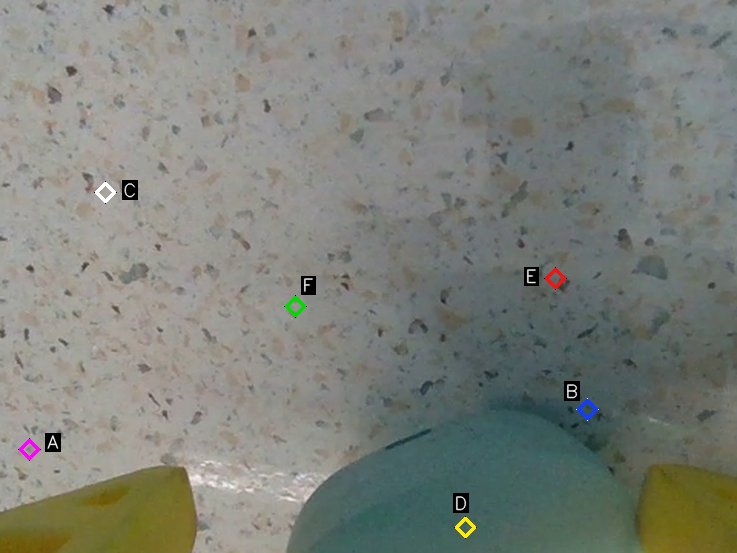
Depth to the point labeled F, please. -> Approximately 12.1 cm
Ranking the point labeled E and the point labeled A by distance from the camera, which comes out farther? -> The point labeled A
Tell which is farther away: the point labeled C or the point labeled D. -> The point labeled C
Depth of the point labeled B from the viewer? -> Approximately 11.0 cm
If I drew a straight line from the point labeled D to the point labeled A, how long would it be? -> Approximately 11.8 cm
